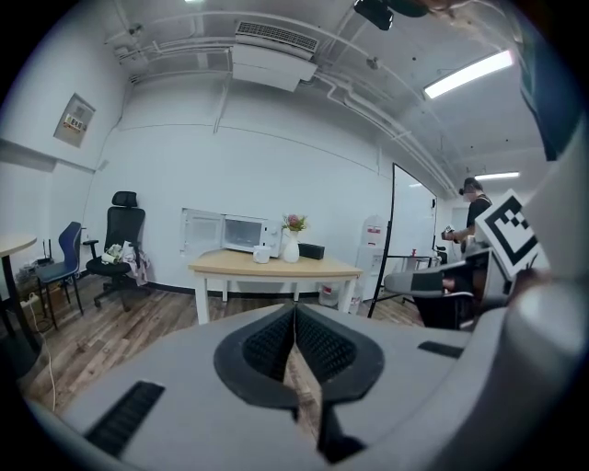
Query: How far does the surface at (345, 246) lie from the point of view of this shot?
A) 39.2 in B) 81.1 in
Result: B
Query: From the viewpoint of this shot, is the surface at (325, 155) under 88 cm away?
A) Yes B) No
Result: B
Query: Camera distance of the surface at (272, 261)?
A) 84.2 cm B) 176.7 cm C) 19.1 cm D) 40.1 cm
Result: A
